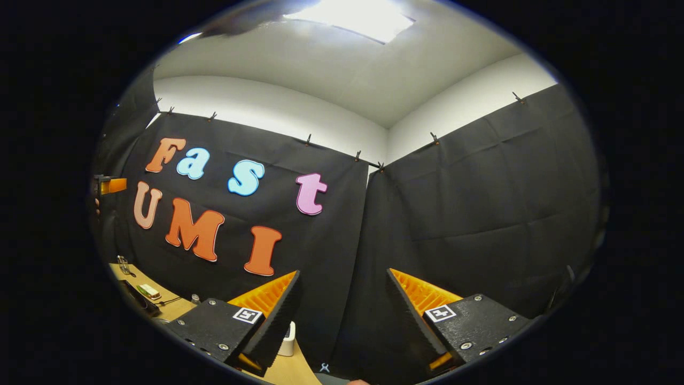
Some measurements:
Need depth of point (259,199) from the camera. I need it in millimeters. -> Depth: 867 millimeters.
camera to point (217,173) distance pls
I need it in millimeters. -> It's 812 millimeters away.
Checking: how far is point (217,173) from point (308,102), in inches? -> Just about 75.0 inches.
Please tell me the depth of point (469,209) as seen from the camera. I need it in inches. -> I'd estimate 21.4 inches.
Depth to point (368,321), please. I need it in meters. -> 0.702 meters or so.
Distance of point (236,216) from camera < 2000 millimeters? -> Yep
